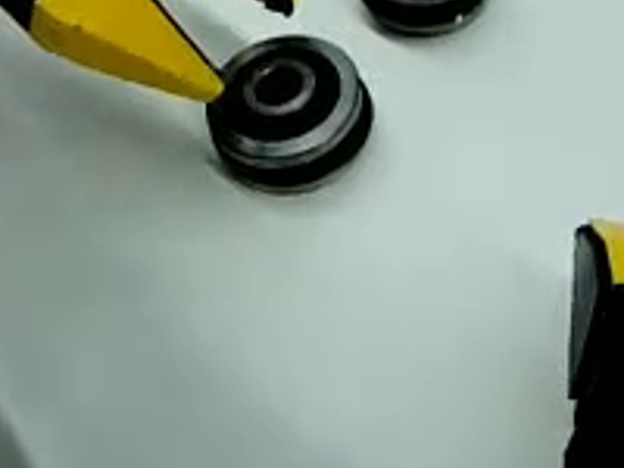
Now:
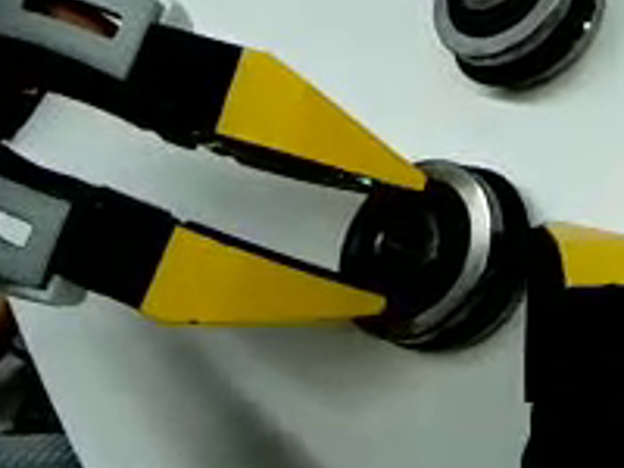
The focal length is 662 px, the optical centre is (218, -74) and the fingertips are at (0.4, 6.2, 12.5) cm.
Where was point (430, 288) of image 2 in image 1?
[268, 126]
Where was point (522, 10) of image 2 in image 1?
out of view
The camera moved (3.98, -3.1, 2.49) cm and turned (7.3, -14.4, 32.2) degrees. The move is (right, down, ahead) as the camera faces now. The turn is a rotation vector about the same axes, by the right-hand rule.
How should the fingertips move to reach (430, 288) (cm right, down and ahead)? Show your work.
Same point in image 1: (268, 126)
Lens distortion: too large to triangulate
Depth by eye ≈ 11.0 cm
Right of the camera ≈ 4.1 cm
Down from the camera ≈ 7.0 cm
From the fingertips = (right, down, depth) - fingertips = (4.1, 7.0, 11.0) - (0.4, 6.2, 12.5) = (3.7, 0.8, -1.5) cm
Between the fingers? maybe
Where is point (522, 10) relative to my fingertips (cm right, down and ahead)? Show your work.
Same point in image 1: out of view, so can't triangulate
Depth by eye ≈ 13.6 cm
Right of the camera ≈ 6.8 cm
Down from the camera ≈ 1.9 cm
From the fingertips = (right, down, depth) - fingertips = (6.8, 1.9, 13.6) - (0.4, 6.2, 12.5) = (6.4, -4.3, 1.1) cm
Between the fingers? no
